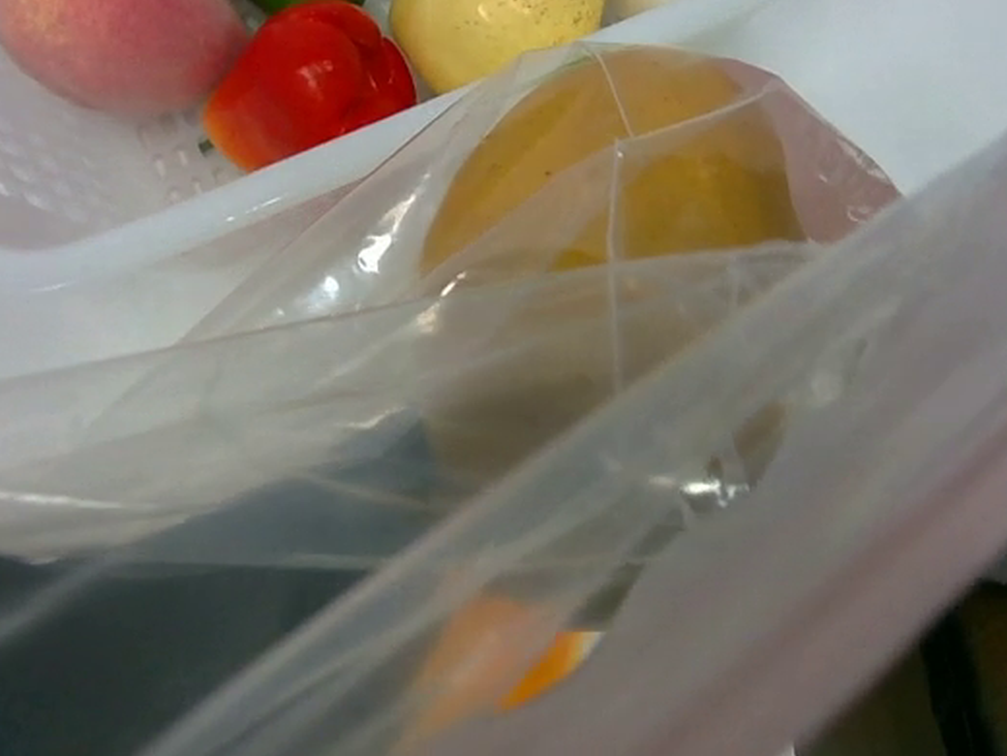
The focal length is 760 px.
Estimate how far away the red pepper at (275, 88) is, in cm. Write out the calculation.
True span ~ 7.4 cm
Endpoints: (203, 119), (391, 40)
Span in pixels = sqrt((391 - 203)**2 + (119 - 40)**2) = 204 px
Distance from the camera = focal length * true span / span in pixels = 760 * 7.4 / 204 = 27.6 cm
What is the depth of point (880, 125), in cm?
36.0
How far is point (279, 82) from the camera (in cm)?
25.2
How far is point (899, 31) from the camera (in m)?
0.378
